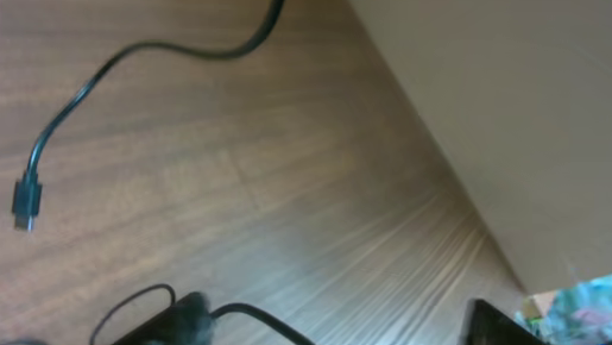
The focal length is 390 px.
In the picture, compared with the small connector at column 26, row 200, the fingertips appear lower.
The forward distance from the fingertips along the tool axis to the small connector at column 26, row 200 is 23cm.
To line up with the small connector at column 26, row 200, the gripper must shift left.
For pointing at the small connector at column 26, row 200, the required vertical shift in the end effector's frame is down.
